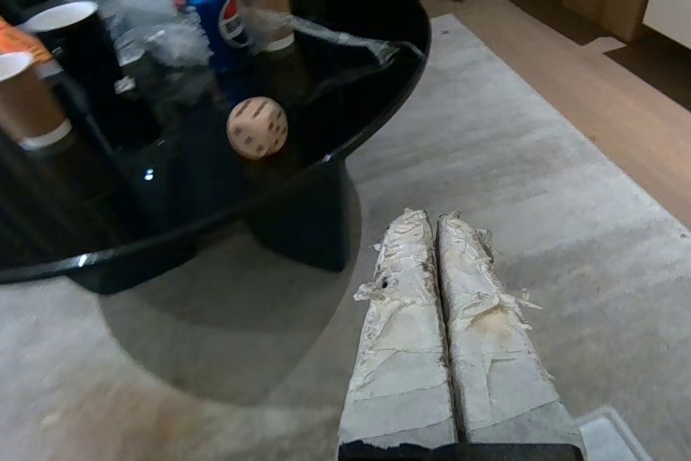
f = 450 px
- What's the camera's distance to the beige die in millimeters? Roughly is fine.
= 489
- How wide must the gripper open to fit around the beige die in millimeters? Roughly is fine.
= 68
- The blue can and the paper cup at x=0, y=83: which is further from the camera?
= blue can
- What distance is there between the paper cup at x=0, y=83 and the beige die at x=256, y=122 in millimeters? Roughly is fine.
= 307
